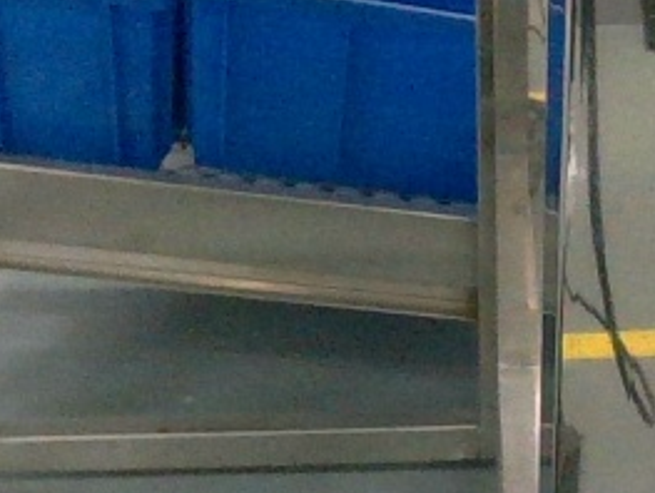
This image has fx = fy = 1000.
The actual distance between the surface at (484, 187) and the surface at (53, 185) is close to 37.5 centimetres.
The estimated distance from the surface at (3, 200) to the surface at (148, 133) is 13.4 centimetres.
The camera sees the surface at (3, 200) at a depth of 91.7 centimetres.
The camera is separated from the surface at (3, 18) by 88.3 centimetres.
